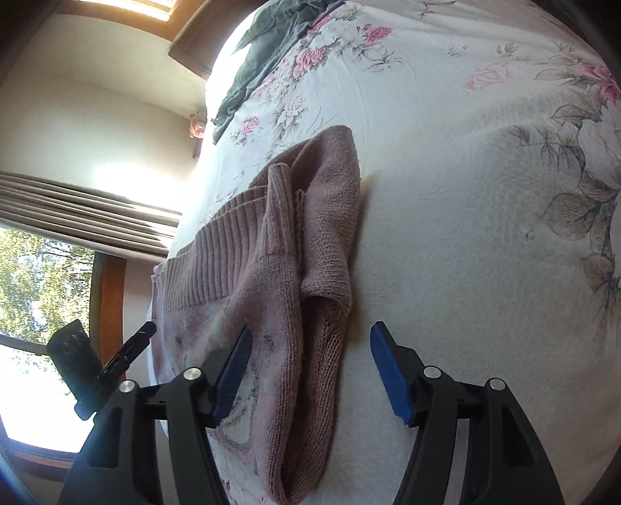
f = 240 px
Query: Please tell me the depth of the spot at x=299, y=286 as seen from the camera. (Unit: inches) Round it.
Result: 5in.
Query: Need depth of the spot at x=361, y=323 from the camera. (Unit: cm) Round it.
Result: 13cm.
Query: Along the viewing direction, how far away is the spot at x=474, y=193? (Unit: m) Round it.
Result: 0.10m.
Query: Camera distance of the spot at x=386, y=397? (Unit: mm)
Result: 102mm.
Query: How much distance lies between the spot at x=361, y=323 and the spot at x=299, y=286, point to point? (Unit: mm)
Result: 41mm.
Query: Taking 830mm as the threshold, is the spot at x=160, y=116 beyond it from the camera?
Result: Yes.
